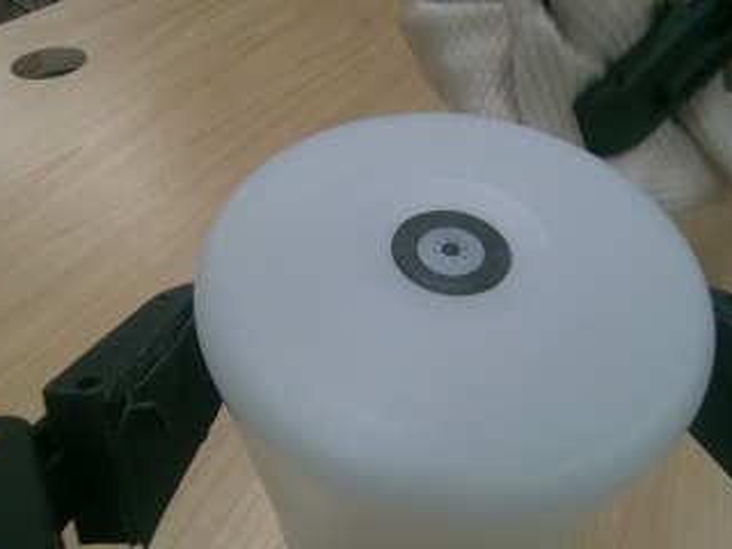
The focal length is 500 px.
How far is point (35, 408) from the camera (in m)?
0.186
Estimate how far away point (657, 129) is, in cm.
13.3
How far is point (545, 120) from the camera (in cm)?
12.8
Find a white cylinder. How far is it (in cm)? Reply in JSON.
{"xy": [456, 319], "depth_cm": 6.2}
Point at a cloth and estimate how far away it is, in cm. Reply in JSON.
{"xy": [511, 53], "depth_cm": 12.9}
